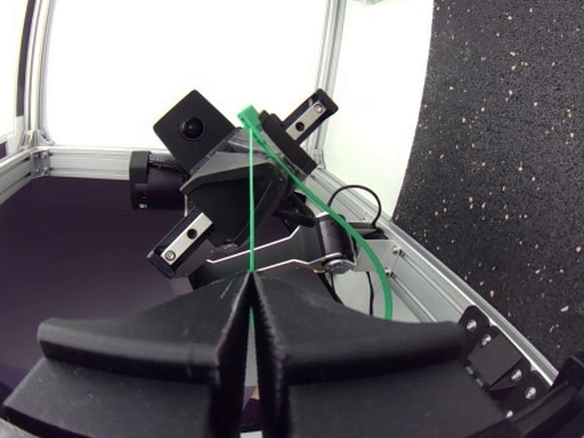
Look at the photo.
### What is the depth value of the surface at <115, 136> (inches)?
25.3 inches

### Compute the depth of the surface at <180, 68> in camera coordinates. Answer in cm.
62.7 centimeters

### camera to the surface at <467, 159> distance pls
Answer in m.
0.348 meters

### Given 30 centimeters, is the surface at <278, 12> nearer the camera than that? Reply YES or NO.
NO

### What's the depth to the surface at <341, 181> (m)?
0.681 meters

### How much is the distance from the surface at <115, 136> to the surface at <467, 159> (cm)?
74.8 centimeters

